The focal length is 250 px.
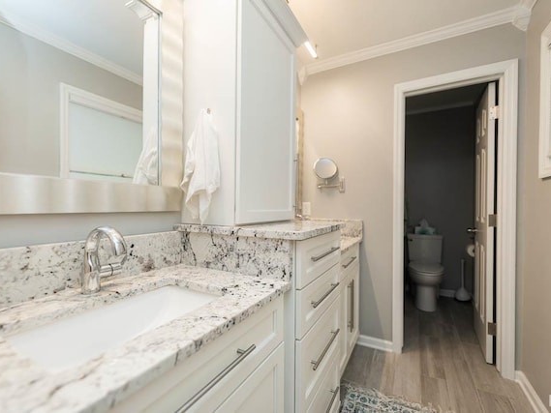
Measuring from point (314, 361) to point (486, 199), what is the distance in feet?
5.64

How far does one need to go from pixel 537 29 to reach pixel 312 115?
1.47 metres

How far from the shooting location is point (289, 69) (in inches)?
55.8

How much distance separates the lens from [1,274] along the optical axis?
686 millimetres

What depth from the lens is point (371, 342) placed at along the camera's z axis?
6.43 ft

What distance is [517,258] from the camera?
155cm

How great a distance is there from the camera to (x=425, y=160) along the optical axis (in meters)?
3.25

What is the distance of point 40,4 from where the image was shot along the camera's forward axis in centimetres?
81

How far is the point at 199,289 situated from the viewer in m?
0.86

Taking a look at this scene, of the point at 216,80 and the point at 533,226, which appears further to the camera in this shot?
the point at 533,226

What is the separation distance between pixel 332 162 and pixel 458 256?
7.54 ft

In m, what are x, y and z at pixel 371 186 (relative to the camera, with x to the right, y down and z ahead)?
(0.78, -0.16, 1.97)

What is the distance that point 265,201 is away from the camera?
123 centimetres

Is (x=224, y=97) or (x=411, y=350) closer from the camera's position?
(x=224, y=97)

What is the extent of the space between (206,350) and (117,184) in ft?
2.27

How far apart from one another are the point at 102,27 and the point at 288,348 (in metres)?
1.36

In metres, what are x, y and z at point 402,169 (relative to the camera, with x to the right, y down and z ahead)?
(0.98, -0.28, 1.87)

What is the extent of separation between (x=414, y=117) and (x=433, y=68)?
1.72m

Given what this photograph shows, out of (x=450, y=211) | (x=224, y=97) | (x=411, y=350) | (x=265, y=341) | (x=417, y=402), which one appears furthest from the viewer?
(x=450, y=211)

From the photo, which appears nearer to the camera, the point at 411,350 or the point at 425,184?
the point at 411,350

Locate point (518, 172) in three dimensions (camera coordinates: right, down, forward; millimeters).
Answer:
(1594, -222, 1557)

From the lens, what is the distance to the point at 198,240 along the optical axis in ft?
3.62

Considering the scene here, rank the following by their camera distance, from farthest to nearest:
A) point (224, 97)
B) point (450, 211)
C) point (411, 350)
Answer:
point (450, 211) → point (411, 350) → point (224, 97)
